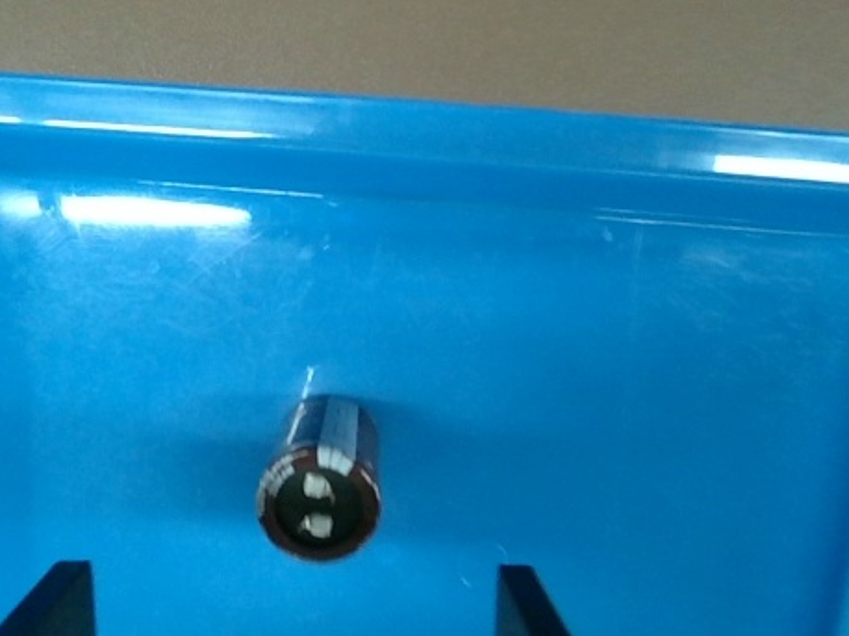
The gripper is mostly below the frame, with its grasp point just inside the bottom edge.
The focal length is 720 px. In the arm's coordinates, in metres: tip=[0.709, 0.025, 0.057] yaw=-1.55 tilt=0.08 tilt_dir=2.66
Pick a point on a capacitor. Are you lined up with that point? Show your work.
Capacitor: at (319, 505)
Going straight down, the gripper lands at: (313, 507)
Gap right in the picture ~ 0.005 m
Gap up in the picture ~ 0.020 m
Picture right, in the arm's axes = (cos(yaw), sin(yaw)) = (cos(-1.55), sin(-1.55)) = (0.021, -1.000)
Picture up, in the arm's axes = (-sin(yaw), cos(yaw)) = (1.000, 0.021)
Move = gap right * picture right + gap up * picture up = 0.005 * (0.021, -1.000) + 0.020 * (1.000, 0.021) = (0.020, -0.005) m
Target = tip + move = (0.709, 0.025) + (0.020, -0.005) = (0.729, 0.020) m
Distance to move = sqrt(0.020**2 + (-0.005)**2) = 0.021 m
Lined up (within 0.02 m)? 0.021 >= 0.02, so no
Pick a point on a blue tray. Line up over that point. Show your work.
Blue tray: at (627, 342)
Going straight down, the gripper lands at: (313, 507)
Gap right in the picture ~ 0.094 m
Gap up in the picture ~ 0.050 m
Picture right, in the arm's axes = (cos(yaw), sin(yaw)) = (cos(-1.55), sin(-1.55)) = (0.021, -1.000)
Picture up, in the arm's axes = (-sin(yaw), cos(yaw)) = (1.000, 0.021)
Move = gap right * picture right + gap up * picture up = 0.094 * (0.021, -1.000) + 0.050 * (1.000, 0.021) = (0.052, -0.093) m
Target = tip + move = (0.709, 0.025) + (0.052, -0.093) = (0.761, -0.068) m
Distance to move = sqrt(0.052**2 + (-0.093)**2) = 0.107 m
Already lined up (within 0.02 m)? 0.107 >= 0.02, so no
